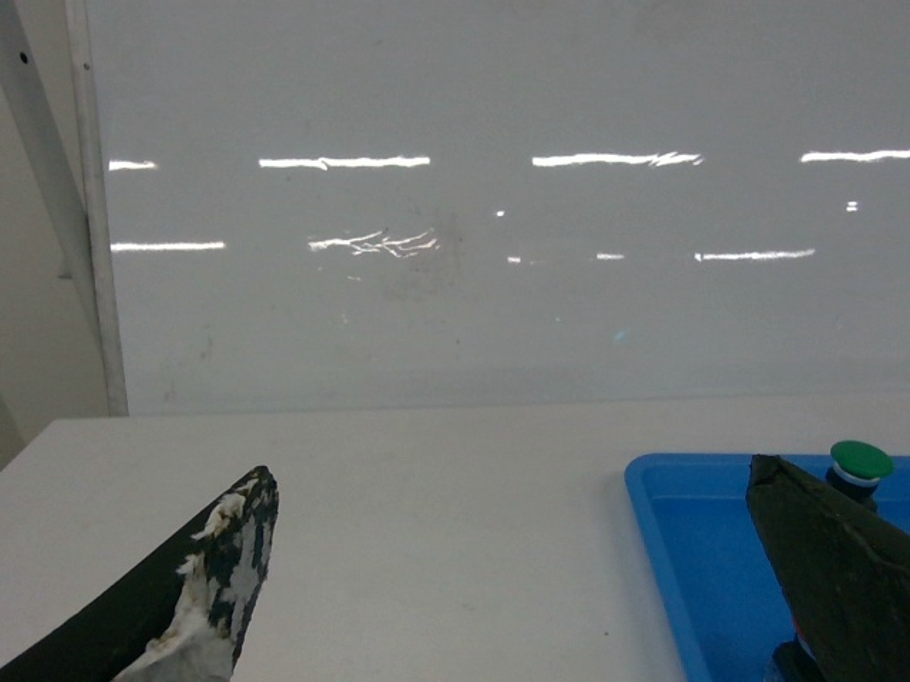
- Please say distance from gripper finger tip until the green button. In centimetres, please.
- 40.6 cm, roughly.
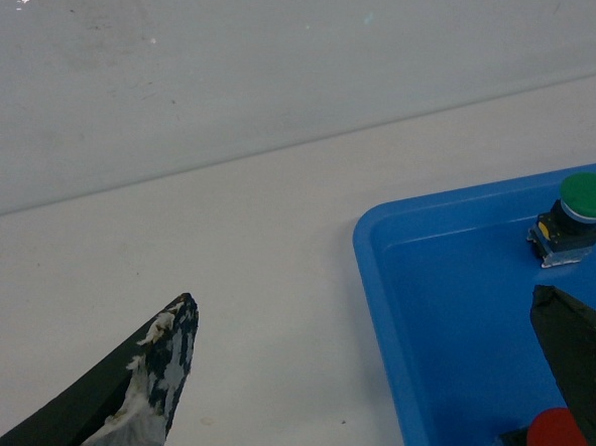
- Please say distance from gripper finger tip until the green button. In centimetres, please.
- 23.3 cm, roughly.
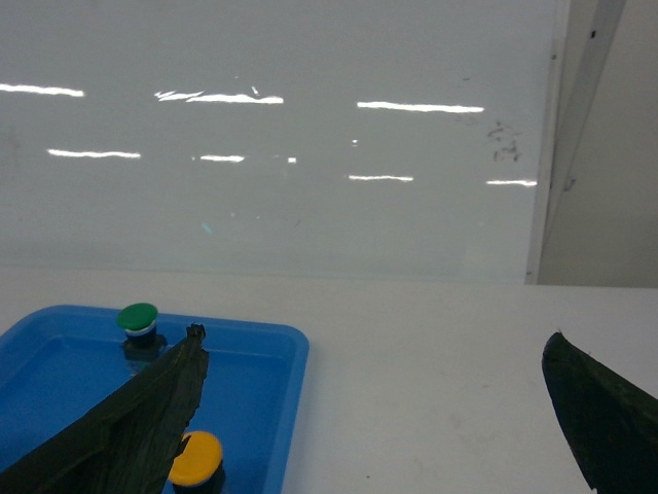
- Please say distance from gripper finger tip until the yellow button @ (192, 467). In centimetres, please.
- 23.6 cm, roughly.
